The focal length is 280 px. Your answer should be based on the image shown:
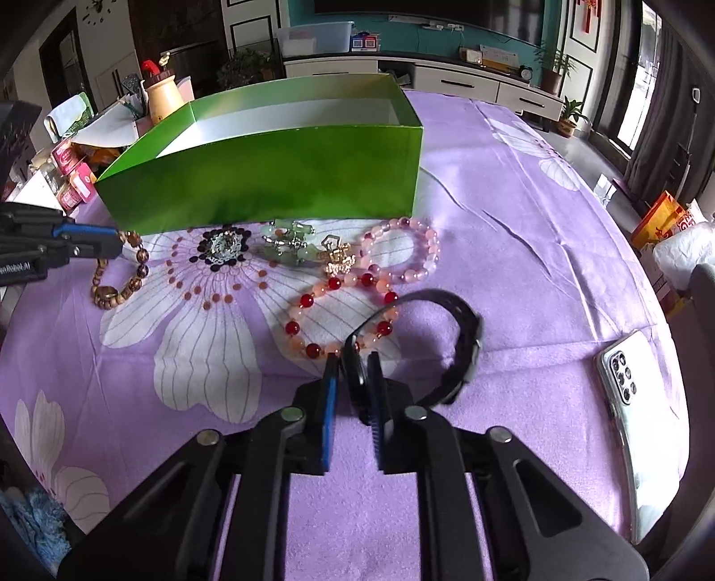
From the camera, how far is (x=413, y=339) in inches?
5.64

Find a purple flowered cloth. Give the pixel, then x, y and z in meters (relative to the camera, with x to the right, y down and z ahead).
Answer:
(514, 215), at (0.142, -0.067, 0.205)

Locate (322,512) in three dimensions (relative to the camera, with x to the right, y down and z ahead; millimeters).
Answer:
(-14, 99, 93)

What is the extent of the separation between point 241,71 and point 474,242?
209.4 cm

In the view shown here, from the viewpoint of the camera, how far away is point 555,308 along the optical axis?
0.490 feet

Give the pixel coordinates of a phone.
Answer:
(635, 411)

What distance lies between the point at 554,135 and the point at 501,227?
94.09 inches

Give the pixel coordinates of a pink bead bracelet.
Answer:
(402, 253)

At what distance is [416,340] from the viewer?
14.3cm

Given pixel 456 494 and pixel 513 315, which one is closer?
pixel 456 494

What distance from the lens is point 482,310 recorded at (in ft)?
0.498

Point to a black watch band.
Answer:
(452,340)

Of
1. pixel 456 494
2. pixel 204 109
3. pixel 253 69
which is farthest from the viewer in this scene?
pixel 253 69

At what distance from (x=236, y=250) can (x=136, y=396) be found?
0.126 meters

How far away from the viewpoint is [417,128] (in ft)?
0.451

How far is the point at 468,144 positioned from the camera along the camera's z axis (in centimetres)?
28.6

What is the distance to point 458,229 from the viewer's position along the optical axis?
0.193 metres

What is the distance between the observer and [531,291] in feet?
0.519

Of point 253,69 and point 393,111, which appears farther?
point 253,69

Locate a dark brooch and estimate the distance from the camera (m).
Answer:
[224, 245], 0.193 m

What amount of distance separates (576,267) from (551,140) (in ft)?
7.164

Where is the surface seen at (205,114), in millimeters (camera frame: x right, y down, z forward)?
(-205, -245, 283)
